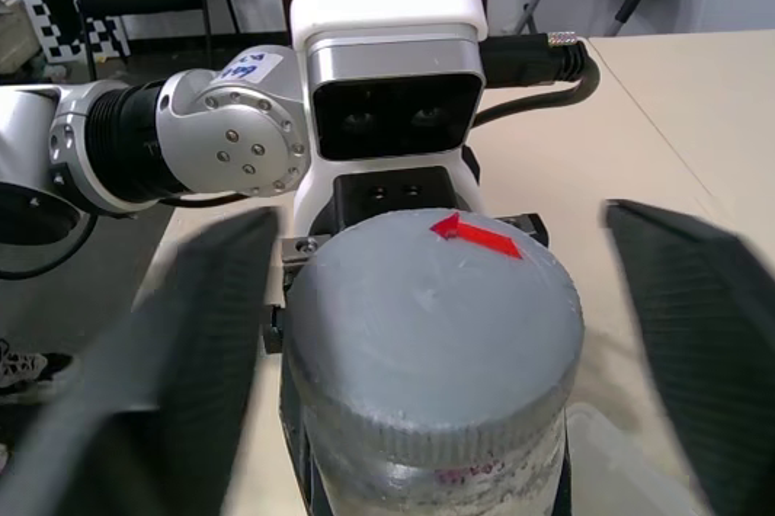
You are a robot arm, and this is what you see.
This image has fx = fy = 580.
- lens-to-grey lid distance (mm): 76
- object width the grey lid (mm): 41
